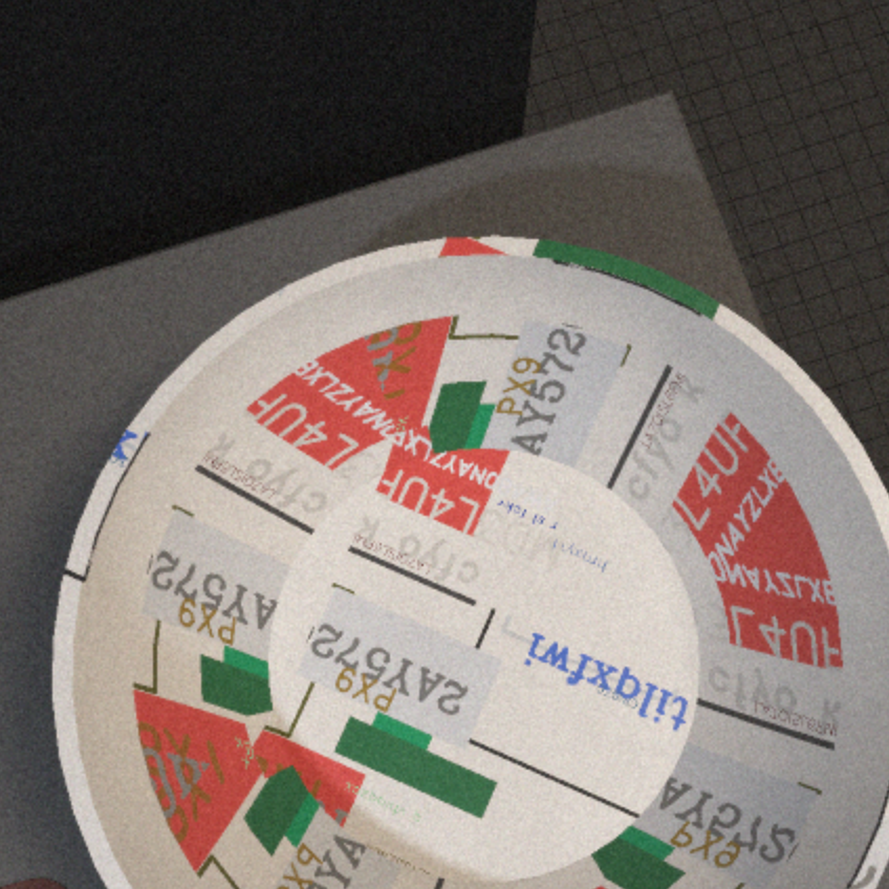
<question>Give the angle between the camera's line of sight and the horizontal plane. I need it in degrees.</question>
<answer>76°.</answer>
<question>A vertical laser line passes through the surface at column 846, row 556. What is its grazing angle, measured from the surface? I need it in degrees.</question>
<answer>21°.</answer>
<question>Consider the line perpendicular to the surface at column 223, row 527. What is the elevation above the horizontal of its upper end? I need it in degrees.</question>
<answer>32°.</answer>
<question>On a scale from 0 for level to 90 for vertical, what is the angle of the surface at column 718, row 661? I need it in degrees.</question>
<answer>52°.</answer>
